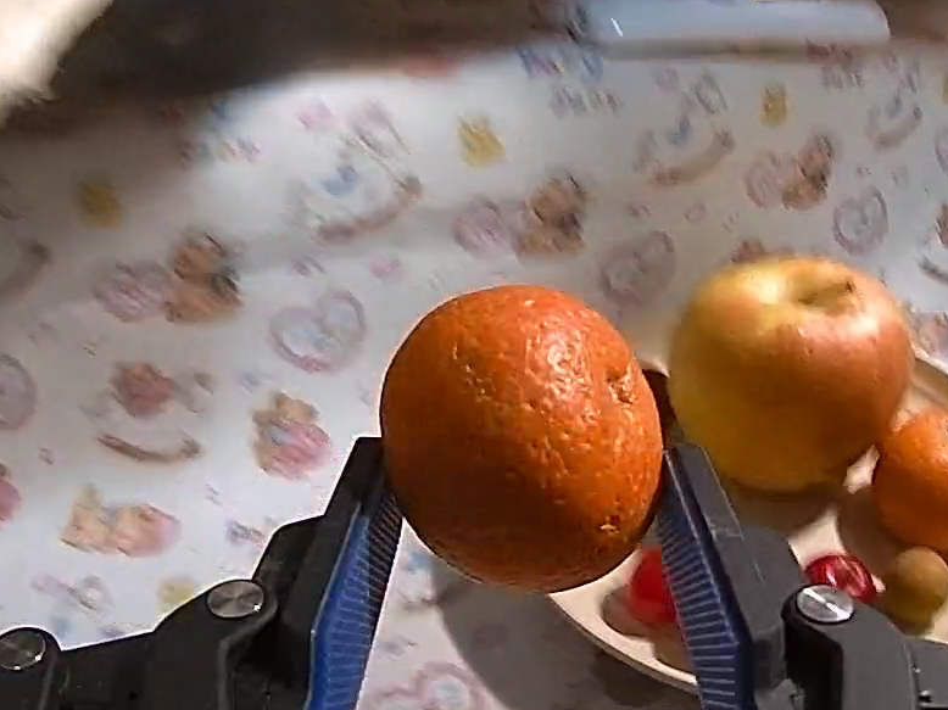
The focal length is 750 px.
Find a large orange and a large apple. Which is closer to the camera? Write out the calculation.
Large orange: pixel (522, 423), depth ≈ 10.0 cm
Large apple: pixel (792, 352), depth ≈ 22.0 cm
Depths: 10.0 < 22.0
Answer: large orange
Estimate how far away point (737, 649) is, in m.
0.07
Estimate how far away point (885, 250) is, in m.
0.36
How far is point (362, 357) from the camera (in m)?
0.28
